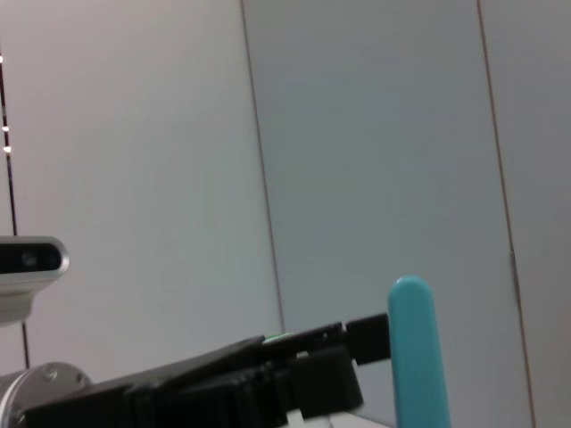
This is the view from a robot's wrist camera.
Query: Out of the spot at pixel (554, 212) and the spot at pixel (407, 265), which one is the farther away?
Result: The spot at pixel (407, 265)
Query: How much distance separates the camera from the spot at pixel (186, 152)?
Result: About 0.795 m
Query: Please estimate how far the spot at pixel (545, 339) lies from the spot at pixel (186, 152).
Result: About 0.530 m
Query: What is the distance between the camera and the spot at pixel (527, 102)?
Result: About 0.483 m
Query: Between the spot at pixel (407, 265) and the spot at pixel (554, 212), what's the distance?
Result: About 0.181 m
